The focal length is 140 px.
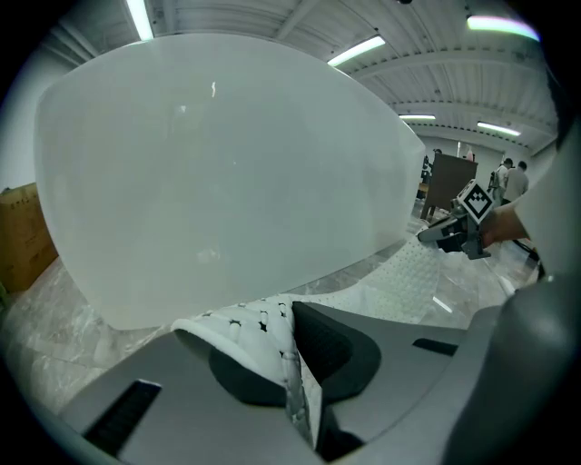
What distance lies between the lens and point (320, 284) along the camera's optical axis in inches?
16.69

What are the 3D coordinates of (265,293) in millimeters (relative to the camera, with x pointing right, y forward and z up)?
(-63, 353, -162)

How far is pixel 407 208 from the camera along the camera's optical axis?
1.977 feet

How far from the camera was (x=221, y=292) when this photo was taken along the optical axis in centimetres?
29.0

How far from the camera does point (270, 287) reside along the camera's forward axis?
1.158ft

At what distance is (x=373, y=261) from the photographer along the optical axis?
1.796 ft

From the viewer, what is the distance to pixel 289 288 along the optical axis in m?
0.390

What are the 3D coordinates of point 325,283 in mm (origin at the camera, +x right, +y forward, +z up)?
(119, 429, -163)

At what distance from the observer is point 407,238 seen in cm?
78.0

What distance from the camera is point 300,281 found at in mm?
399

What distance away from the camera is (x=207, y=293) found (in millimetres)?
273
